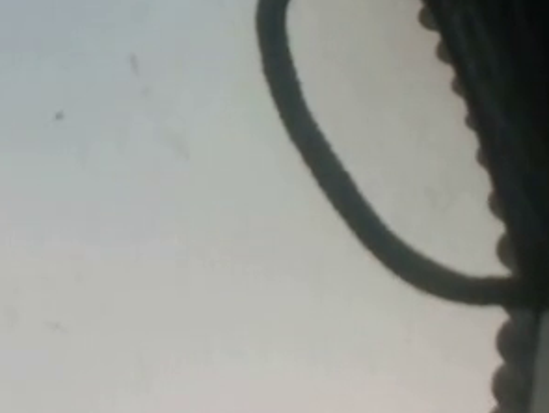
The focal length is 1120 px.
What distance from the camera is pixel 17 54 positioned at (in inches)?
10.83

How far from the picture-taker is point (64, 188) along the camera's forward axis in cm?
28.3

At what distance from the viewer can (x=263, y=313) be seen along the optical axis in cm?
30.6

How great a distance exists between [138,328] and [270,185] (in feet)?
0.17

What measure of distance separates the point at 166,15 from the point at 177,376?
3.77 inches

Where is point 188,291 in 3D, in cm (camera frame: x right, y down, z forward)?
(-2.3, 2.3, 29.8)

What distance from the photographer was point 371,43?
310 mm

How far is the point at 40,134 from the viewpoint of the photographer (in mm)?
279

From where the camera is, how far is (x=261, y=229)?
304 mm

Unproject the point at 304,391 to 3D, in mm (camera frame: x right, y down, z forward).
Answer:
(8, 51, 313)

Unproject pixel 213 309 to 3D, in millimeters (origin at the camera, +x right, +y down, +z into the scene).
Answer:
(-16, 28, 301)

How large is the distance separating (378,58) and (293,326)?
78 mm

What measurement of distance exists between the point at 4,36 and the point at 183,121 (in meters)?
0.05

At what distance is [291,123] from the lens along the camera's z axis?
304 millimetres

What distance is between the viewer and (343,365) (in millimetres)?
317

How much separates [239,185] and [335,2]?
0.186ft

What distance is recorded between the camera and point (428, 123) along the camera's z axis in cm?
31.9

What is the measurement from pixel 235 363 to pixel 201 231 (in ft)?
0.12
